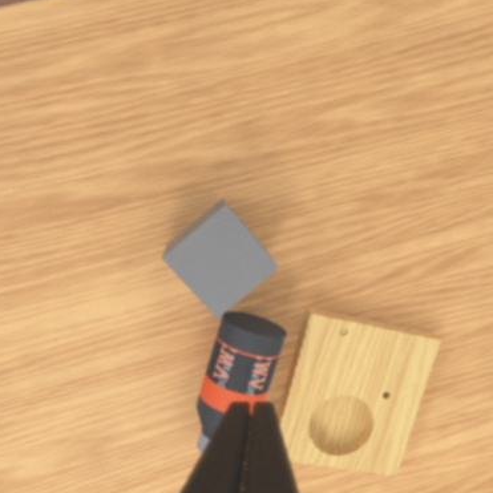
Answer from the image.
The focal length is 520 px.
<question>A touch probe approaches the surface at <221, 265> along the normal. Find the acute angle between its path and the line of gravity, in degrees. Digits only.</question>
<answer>0</answer>
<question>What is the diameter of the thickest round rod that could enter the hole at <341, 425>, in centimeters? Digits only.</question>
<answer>5</answer>
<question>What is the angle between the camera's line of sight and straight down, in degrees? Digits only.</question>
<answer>11</answer>
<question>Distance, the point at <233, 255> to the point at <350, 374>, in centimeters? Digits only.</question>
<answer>14</answer>
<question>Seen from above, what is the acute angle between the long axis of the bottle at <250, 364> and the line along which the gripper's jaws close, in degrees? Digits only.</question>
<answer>72</answer>
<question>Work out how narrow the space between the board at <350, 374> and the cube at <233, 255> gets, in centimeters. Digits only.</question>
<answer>5</answer>
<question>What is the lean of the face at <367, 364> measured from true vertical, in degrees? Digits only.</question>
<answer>90</answer>
